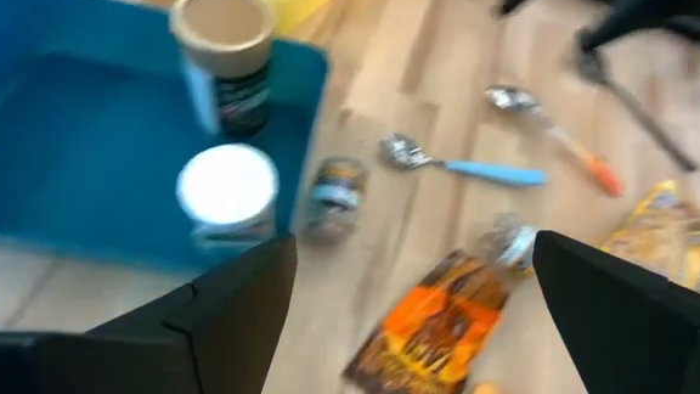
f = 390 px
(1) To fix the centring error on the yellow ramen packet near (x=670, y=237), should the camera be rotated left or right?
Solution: right
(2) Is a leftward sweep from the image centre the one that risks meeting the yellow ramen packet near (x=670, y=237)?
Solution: no
